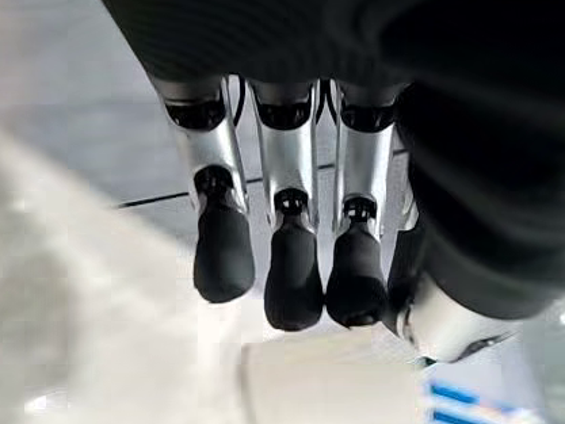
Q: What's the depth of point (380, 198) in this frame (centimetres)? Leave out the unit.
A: 13.8
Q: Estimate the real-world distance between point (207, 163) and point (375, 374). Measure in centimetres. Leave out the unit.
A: 20.3
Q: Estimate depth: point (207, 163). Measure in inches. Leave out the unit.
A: 5.5
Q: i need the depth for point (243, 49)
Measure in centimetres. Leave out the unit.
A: 7.5
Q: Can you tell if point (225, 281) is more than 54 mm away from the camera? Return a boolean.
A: True
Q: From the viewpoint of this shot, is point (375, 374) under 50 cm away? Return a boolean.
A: True
